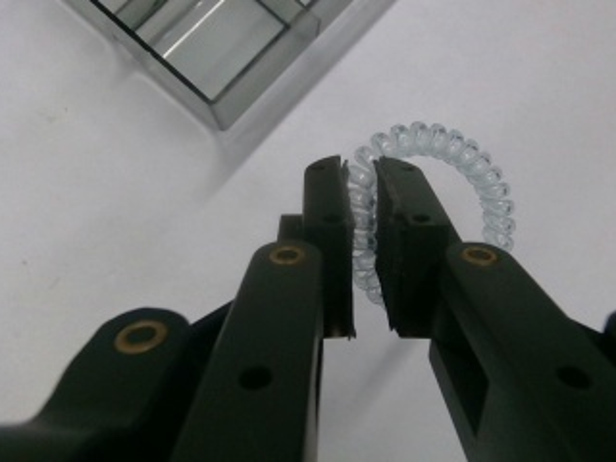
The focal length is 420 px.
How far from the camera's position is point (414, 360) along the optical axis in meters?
0.19

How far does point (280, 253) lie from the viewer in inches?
3.24

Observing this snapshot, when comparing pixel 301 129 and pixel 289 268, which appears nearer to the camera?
pixel 289 268

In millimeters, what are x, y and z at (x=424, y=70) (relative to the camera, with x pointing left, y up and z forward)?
(-58, 79, 202)

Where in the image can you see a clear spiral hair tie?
[470,174]

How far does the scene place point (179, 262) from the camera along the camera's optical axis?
0.19 metres

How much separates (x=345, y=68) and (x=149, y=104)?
0.09 m

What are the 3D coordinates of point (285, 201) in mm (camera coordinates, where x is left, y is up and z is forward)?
(10, 14, 192)

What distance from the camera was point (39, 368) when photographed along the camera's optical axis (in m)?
0.18

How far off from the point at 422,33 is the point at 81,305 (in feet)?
0.66

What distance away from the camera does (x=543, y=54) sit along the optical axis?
207 millimetres

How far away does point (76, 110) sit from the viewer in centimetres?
19.1

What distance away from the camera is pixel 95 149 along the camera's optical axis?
190 mm

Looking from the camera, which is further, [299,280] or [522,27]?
[522,27]

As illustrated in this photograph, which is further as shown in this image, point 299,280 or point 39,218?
point 39,218

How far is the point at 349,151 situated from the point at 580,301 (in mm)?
135

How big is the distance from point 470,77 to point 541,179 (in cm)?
6.2

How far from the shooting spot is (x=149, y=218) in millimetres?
188
